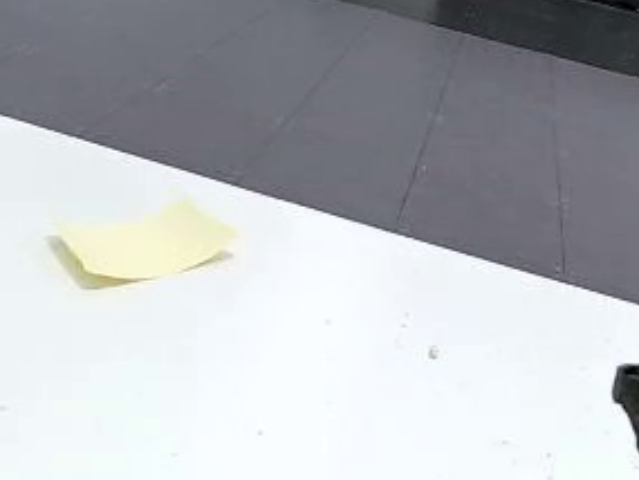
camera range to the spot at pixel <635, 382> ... 9.0 cm
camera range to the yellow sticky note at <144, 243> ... 36.9 cm
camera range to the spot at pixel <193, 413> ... 27.1 cm
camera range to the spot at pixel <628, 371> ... 9.4 cm
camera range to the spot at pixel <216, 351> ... 30.8 cm
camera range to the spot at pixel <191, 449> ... 25.3 cm
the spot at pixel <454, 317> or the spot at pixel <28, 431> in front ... the spot at pixel <28, 431>
